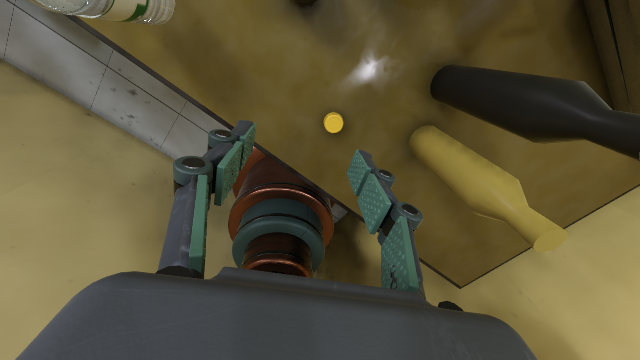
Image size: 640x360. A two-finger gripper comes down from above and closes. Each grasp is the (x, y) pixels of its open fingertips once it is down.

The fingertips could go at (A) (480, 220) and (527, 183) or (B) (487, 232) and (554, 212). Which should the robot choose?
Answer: B

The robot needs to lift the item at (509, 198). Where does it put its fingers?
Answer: [[495, 231], [542, 197]]

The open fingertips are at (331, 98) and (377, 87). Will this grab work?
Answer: No

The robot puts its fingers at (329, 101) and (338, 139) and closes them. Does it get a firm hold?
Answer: Yes

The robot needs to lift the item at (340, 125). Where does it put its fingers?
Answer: [[318, 127], [348, 115]]

